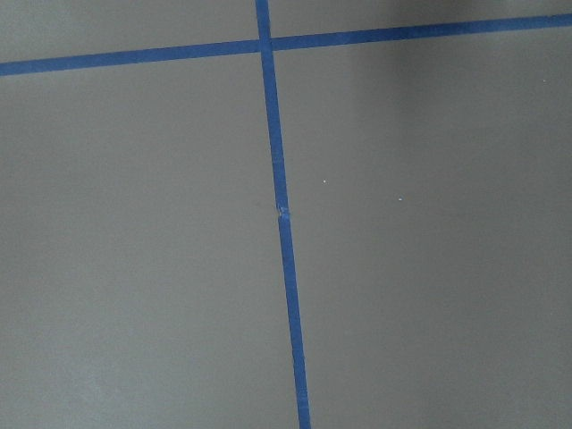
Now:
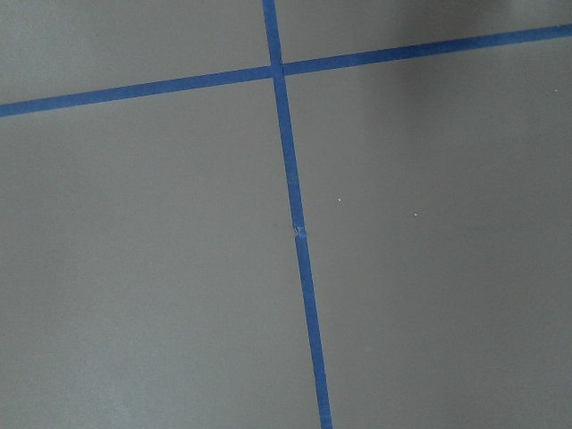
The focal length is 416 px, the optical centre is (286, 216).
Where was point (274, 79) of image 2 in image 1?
[262, 53]
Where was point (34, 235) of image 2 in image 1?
[5, 206]
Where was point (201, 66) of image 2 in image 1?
[187, 36]
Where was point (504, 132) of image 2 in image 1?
[491, 120]
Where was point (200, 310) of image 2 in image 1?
[178, 289]
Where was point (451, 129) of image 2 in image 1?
[440, 114]
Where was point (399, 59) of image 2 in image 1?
[390, 40]
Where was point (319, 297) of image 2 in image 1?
[300, 279]
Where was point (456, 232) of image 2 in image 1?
[439, 219]
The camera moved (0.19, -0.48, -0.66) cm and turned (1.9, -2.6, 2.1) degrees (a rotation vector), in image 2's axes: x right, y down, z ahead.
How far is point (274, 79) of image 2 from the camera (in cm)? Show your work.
Same point in image 1: (262, 53)
Lens distortion: small
With the camera's turn undone = (262, 53) rotated by (-1.9, 2.6, -2.1) degrees = (275, 70)
Shift in y = 70 - 79 = -9 px, too small to triangulate
Depth ~ 34.7 cm
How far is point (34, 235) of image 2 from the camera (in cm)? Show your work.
Same point in image 1: (5, 206)
Lens distortion: small
With the camera's turn undone = (5, 206) rotated by (-1.9, 2.6, -2.1) degrees = (32, 230)
Shift in y = 230 - 235 = -5 px, too small to triangulate
Depth ~ 35.7 cm
